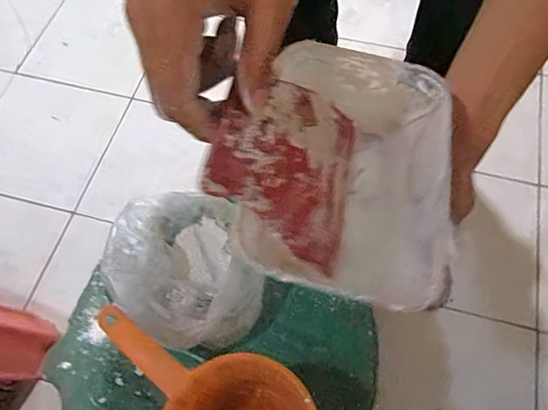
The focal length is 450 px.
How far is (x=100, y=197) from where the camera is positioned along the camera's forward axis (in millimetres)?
891

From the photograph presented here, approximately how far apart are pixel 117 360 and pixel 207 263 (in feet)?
0.499

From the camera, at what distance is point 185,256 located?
55.9 cm

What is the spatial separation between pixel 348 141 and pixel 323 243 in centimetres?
8.5

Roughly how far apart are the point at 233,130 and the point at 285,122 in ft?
0.140

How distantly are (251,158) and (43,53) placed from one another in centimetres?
97.9

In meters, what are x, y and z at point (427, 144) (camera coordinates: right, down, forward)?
(0.101, -0.040, 0.293)

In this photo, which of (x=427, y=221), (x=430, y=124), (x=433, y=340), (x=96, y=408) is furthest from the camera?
(x=433, y=340)

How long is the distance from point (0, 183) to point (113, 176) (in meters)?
0.223

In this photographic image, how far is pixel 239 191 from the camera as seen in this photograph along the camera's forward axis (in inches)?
9.36

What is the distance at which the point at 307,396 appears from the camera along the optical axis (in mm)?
389

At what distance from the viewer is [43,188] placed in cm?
92.7

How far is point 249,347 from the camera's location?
506mm

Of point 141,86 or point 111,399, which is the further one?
point 141,86

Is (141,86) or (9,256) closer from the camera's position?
(9,256)

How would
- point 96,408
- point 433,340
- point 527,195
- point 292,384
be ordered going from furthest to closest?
point 527,195, point 433,340, point 96,408, point 292,384

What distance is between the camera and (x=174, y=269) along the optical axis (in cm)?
54.4

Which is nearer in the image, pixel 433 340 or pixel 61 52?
pixel 433 340

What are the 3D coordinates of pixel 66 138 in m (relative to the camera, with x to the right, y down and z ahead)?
(-0.450, -0.143, 0.964)

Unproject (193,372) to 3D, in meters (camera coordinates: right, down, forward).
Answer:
(-0.075, 0.155, 0.412)

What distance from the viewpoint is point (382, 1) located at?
111.4 centimetres

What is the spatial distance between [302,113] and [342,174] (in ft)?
0.165

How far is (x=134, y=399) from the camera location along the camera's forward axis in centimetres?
50.1
